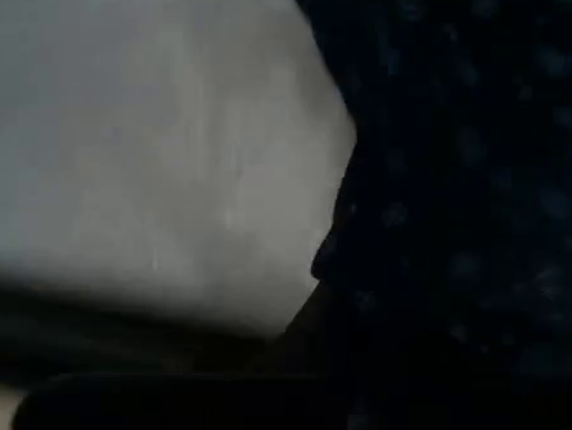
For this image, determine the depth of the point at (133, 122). Estimated at 4.8in.
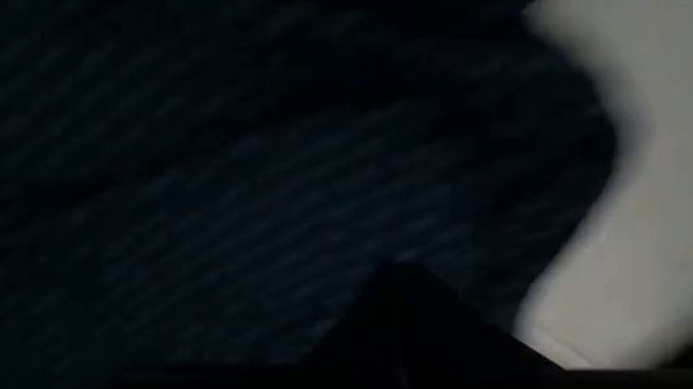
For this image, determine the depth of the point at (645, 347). Estimated at 8.8in.
